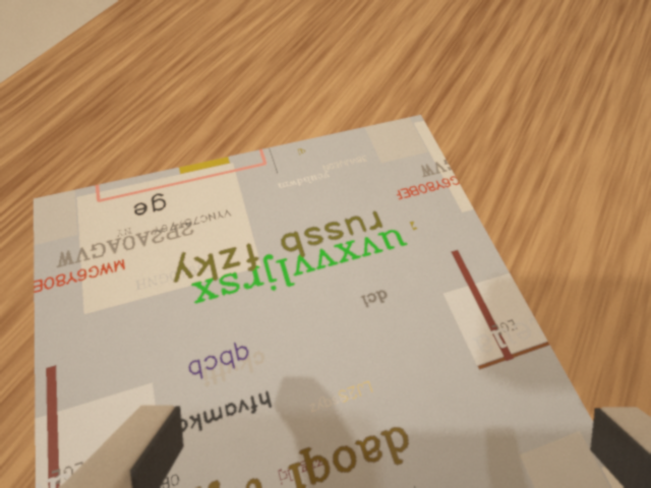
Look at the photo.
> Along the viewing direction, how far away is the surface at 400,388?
I'd say 16.7 centimetres.
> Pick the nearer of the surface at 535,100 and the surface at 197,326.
Looks like the surface at 197,326.
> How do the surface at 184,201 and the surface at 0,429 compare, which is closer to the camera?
The closer one is the surface at 0,429.
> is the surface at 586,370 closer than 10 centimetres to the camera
no
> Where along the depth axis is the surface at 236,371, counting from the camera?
Close to 16.7 centimetres.
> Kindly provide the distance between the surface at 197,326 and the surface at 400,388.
Looks like 9.0 centimetres.
